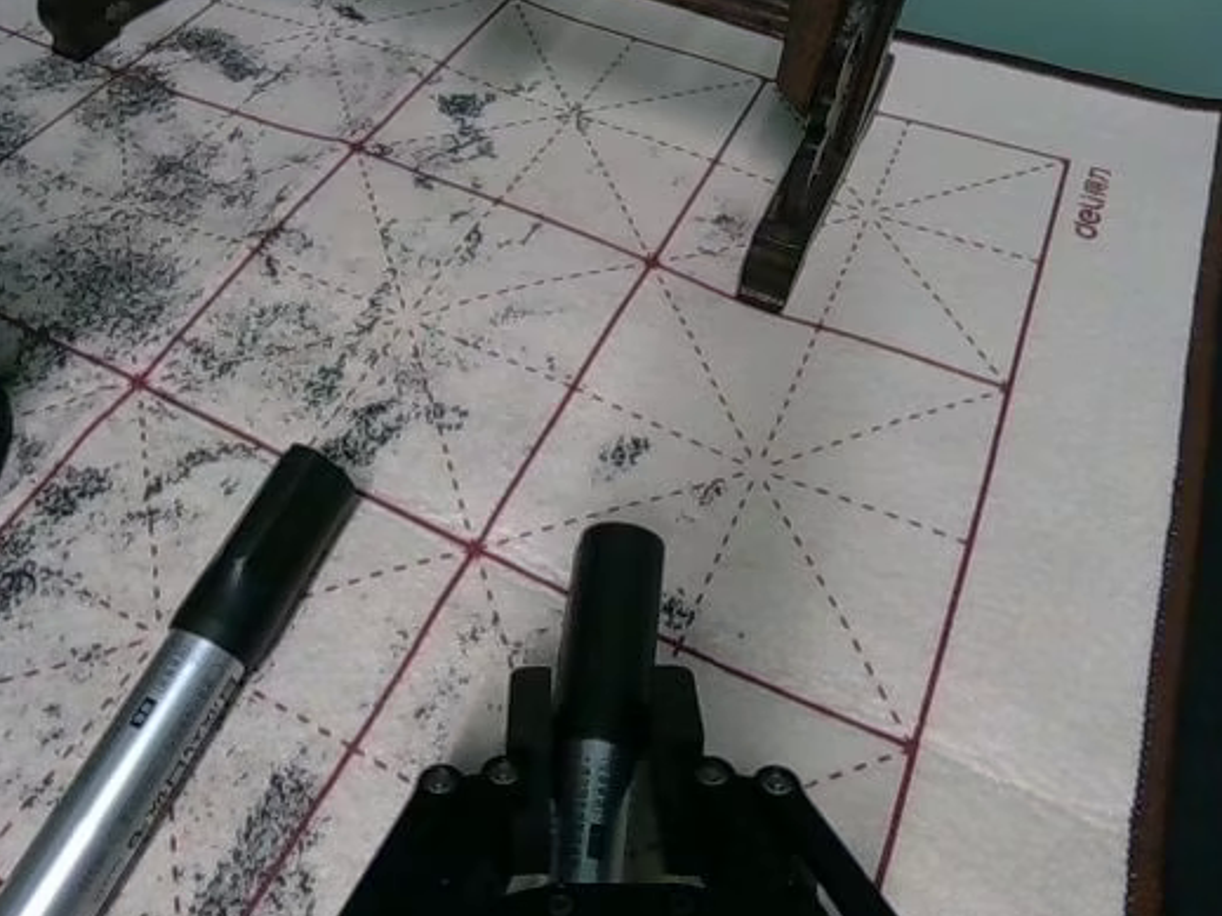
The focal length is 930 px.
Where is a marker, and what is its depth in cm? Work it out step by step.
Pixel: (236, 613)
Opposite edges: (124, 702), (199, 750)
Span in the image = sqrt((199 - 124)^2 + (750 - 702)^2) = 89 px
True span: about 1.7 cm
Depth = focal length * true span / span in the image = 930 * 1.7 / 89 = 17.8 cm
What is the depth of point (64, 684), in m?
0.192
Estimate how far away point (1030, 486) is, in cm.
21.8
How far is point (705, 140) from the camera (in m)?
0.295
